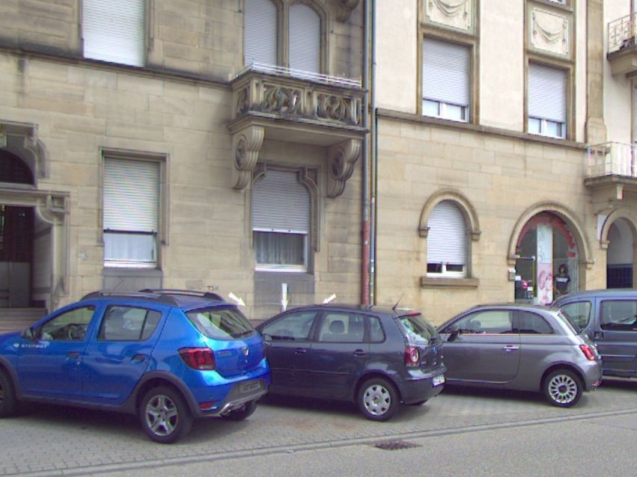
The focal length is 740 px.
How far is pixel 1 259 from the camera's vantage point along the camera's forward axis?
15.7 meters

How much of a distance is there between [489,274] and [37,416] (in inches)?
489

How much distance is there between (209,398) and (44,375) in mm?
2187

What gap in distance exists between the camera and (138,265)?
1424cm

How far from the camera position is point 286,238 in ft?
54.8

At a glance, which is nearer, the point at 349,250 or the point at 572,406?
the point at 572,406

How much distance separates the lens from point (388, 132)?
56.8ft

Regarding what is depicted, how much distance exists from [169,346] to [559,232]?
1648 centimetres

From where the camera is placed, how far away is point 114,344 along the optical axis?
844cm

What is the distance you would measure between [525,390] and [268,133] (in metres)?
7.31

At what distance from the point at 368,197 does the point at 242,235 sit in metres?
3.28

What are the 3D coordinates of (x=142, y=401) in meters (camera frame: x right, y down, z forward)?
(-1.98, 1.78, 8.24)

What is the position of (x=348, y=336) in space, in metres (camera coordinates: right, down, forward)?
(0.42, 1.32, 10.26)

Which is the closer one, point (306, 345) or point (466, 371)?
point (306, 345)

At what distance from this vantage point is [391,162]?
1732cm

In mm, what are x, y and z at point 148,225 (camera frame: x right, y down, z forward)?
(-3333, -233, 14582)

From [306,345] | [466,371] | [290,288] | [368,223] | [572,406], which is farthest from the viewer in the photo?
[368,223]

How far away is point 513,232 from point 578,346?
8.43 m

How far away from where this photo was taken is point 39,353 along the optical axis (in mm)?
8866

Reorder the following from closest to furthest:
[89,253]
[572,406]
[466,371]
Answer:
[572,406]
[466,371]
[89,253]

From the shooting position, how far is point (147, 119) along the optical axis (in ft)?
47.6

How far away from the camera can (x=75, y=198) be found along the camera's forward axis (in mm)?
13688

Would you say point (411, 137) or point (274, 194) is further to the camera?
point (411, 137)
